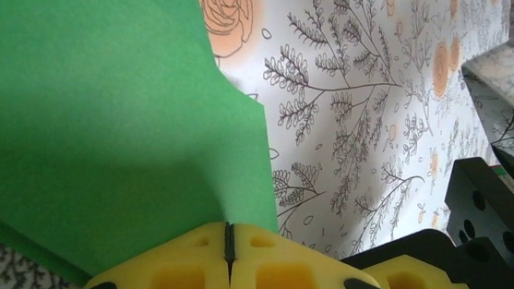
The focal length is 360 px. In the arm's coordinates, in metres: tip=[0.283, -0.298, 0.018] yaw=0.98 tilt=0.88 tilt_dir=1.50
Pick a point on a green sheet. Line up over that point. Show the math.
Green sheet: pixel (88, 134)
Going straight down, the gripper lands at: (217, 236)
Gap right in the picture ≈ -0.036 m
Gap up in the picture ≈ 0.032 m
Picture right, in the arm's axes = (cos(yaw), sin(yaw)) = (cos(0.98), sin(0.98)) = (0.557, 0.830)
Picture up, in the arm's axes = (-sin(yaw), cos(yaw)) = (-0.830, 0.557)
Move = gap right × picture right + gap up × picture up = -0.036 × (0.557, 0.830) + 0.032 × (-0.830, 0.557) = (-0.047, -0.012) m
New position = tip + move = (0.283, -0.298) + (-0.047, -0.012) = (0.236, -0.310) m
Distance to move = √((-0.047)² + (-0.012)²) = 0.049 m
Lined up to begin with (within 0.02 m)? 0.049 ≥ 0.02, so no
